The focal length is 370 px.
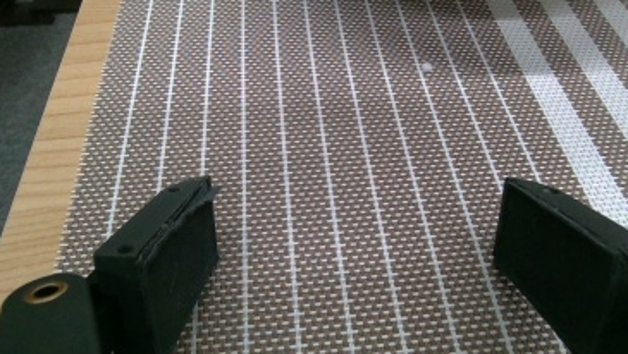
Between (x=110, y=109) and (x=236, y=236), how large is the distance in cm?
6.6

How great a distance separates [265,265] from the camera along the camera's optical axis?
100 millimetres

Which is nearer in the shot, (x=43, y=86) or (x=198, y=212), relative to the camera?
(x=198, y=212)

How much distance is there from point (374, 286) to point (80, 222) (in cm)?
8.5

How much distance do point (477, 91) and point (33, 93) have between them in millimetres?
1121

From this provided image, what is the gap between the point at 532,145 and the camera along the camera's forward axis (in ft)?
0.387

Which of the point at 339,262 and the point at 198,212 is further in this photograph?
the point at 339,262

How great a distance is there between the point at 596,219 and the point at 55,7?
135.1cm

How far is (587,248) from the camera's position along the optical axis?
0.062m

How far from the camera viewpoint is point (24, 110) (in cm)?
91.5

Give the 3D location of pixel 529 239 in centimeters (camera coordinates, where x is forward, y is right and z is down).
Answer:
(7.7, 4.5, 1.3)

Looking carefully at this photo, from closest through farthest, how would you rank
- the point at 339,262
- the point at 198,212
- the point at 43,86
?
the point at 198,212
the point at 339,262
the point at 43,86

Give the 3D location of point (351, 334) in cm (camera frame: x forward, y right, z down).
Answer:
(9.1, 0.9, 3.9)

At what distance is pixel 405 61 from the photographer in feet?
0.450

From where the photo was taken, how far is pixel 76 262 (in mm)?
102

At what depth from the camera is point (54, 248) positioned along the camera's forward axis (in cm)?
10.5

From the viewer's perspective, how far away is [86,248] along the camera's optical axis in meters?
0.104

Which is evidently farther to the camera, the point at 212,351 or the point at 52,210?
the point at 52,210

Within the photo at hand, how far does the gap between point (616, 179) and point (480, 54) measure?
6.2cm

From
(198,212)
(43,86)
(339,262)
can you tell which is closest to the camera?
(198,212)

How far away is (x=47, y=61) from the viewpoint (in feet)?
3.271

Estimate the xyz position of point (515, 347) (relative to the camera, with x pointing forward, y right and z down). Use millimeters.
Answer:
(89, 49, 42)

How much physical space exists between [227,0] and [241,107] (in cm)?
5.8
